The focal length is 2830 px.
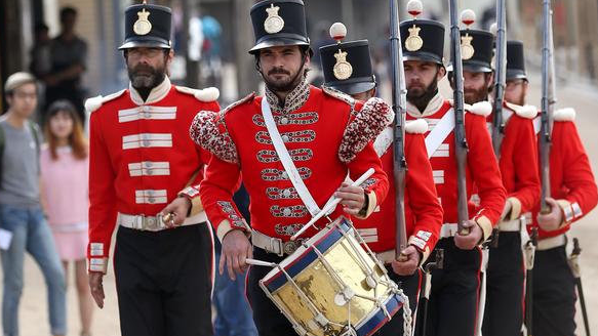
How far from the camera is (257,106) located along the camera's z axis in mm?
11379

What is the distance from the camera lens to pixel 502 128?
14.6 m

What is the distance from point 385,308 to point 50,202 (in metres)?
10.0

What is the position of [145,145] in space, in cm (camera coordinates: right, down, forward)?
(-73, -11, 1350)

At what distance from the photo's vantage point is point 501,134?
1456 centimetres

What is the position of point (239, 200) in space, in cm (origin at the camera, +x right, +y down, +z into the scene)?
(-37, 20, 1737)

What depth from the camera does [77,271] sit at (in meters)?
20.1

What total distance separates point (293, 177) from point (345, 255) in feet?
1.85

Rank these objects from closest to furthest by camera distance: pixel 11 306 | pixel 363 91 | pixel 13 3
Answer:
pixel 363 91
pixel 11 306
pixel 13 3

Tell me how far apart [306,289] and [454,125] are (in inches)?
114

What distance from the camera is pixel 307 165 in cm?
1117

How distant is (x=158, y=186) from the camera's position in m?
13.5

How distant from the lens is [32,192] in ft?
65.6

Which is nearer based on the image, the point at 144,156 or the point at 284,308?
the point at 284,308

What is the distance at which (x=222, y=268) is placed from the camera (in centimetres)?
1119

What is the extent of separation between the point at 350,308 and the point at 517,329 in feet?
12.9

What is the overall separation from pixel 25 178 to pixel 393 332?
343 inches

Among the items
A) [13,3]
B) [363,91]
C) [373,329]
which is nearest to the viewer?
[373,329]

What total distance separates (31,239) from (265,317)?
8832 mm

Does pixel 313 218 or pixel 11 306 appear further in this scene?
pixel 11 306

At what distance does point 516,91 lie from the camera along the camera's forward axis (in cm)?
1606

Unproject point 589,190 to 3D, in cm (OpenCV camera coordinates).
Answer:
(159, 12, 1547)

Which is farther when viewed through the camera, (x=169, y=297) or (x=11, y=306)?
(x=11, y=306)
